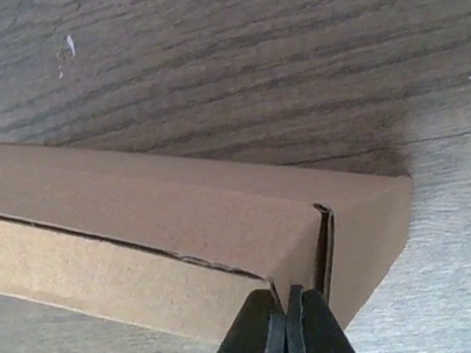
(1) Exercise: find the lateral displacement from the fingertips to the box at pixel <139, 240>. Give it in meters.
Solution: Around 0.027 m to the left.
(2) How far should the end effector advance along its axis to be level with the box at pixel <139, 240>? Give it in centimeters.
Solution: 1.0 cm or so.
